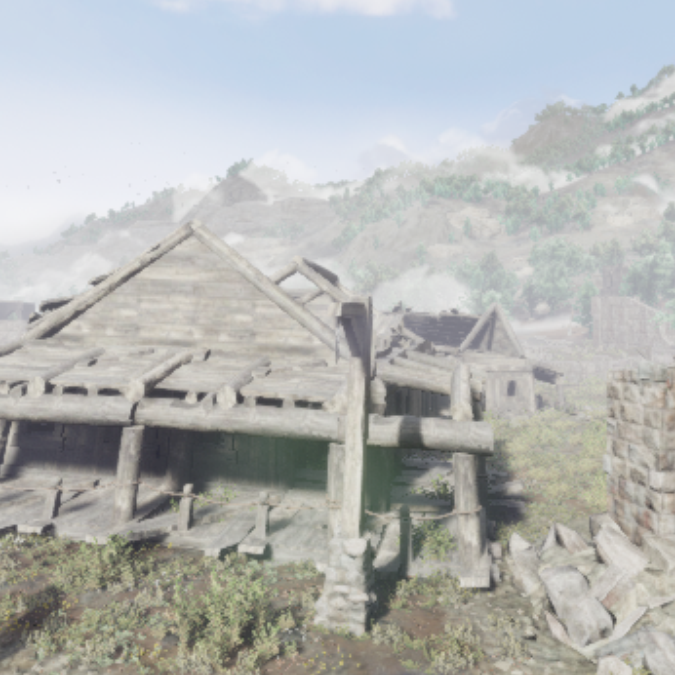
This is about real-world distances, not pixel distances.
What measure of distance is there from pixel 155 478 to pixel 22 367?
3.86 metres

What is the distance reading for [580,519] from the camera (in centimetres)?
1429

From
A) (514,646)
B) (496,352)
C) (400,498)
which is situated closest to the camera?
(514,646)

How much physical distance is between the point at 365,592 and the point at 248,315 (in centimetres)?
728

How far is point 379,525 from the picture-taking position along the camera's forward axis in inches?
534

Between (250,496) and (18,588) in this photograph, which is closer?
(18,588)

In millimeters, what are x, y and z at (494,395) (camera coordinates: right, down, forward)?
(9125, 3070, 36499)

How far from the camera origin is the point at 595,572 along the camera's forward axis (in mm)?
10602

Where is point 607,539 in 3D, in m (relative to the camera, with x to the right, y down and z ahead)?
(4.53, 3.26, 10.87)

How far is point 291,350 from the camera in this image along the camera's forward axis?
15053 millimetres

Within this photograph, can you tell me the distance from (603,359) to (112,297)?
53302mm

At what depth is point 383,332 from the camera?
21.5 metres

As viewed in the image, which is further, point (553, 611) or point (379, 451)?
point (379, 451)

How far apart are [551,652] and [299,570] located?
4.48 metres

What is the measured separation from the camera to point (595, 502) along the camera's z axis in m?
14.6

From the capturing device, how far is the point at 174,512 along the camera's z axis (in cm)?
1400

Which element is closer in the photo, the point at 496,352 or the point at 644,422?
the point at 644,422

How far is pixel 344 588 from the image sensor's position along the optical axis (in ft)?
32.5

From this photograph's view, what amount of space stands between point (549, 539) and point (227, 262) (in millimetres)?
9231

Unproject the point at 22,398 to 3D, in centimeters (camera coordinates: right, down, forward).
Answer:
(-648, 113, 1381)

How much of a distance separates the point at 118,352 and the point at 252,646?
8.73 meters

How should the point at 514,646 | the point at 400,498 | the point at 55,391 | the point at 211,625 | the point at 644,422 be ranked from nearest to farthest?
the point at 514,646 < the point at 211,625 < the point at 644,422 < the point at 55,391 < the point at 400,498

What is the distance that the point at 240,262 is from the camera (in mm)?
15225
